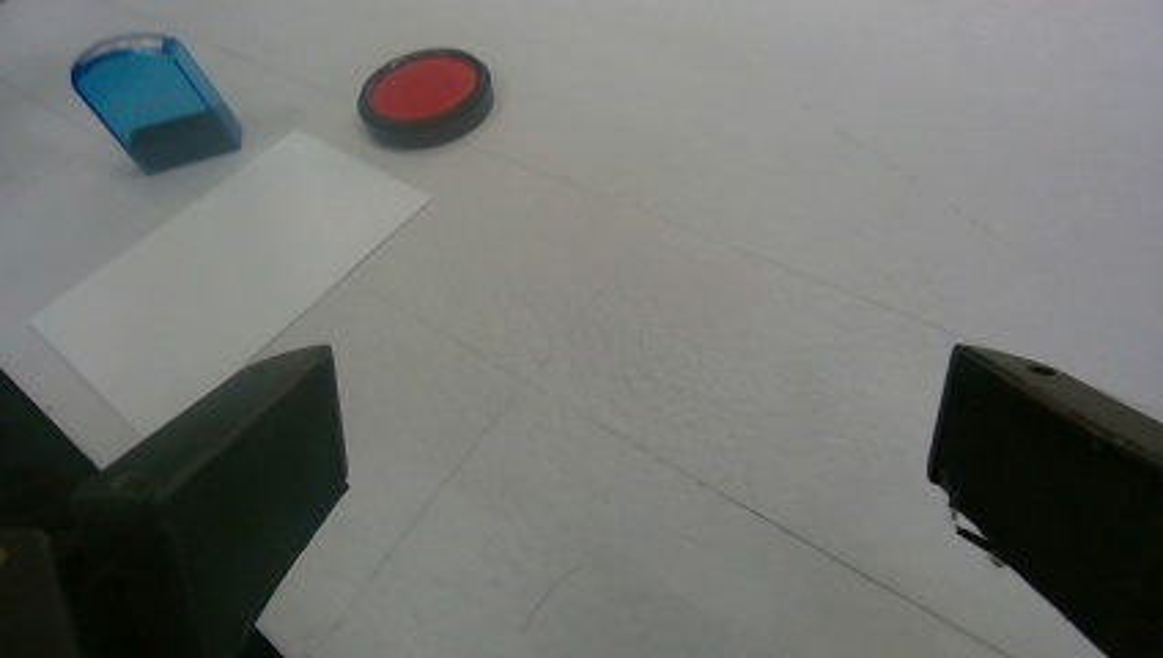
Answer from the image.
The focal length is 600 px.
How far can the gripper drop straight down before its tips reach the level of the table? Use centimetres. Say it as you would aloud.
Eight centimetres
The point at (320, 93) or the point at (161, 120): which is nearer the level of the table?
The point at (320, 93)
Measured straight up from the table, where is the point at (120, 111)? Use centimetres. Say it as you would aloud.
Three centimetres
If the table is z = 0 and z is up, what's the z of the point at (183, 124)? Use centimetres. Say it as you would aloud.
Two centimetres
